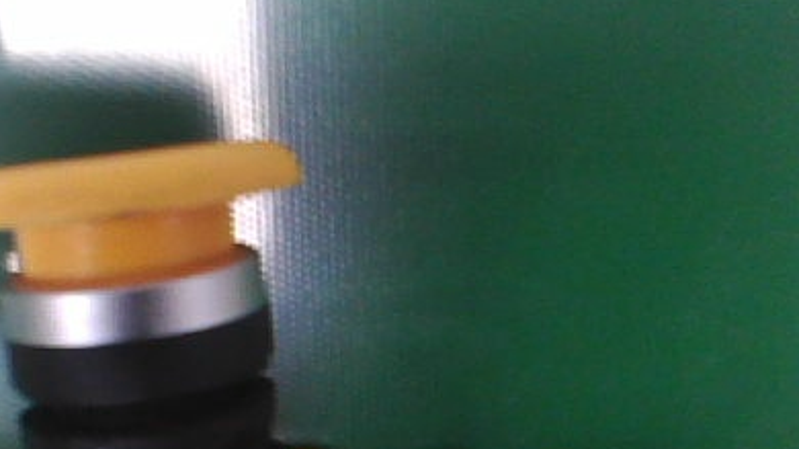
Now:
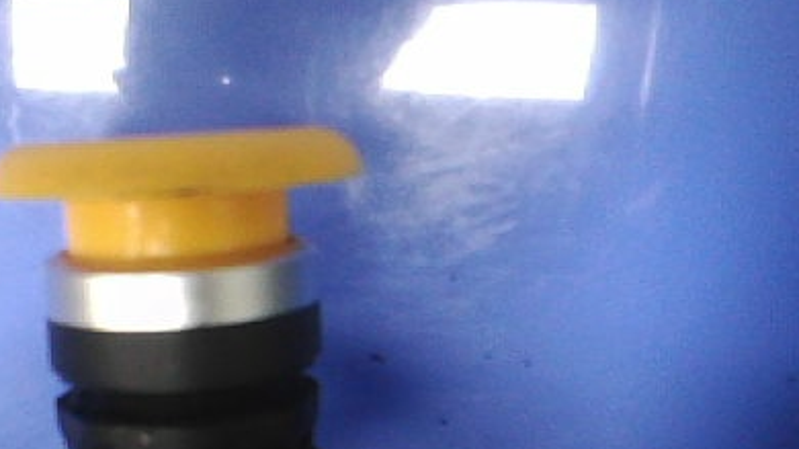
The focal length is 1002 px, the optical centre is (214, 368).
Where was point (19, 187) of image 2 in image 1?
moved
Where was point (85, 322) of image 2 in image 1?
moved
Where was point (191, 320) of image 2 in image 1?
moved
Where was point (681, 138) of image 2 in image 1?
out of view
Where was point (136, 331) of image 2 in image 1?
moved
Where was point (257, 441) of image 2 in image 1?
moved
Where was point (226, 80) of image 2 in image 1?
out of view
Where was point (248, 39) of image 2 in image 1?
out of view
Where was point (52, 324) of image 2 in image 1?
on the gripper
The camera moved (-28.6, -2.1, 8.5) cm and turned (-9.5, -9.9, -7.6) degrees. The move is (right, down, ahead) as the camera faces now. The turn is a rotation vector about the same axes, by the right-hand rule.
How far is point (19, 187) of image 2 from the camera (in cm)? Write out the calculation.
Match in image 1: it moved, so can't triangulate
Depth ≈ 10.7 cm
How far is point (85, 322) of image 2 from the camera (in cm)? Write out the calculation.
Match in image 1: it moved, so can't triangulate
Depth ≈ 10.7 cm
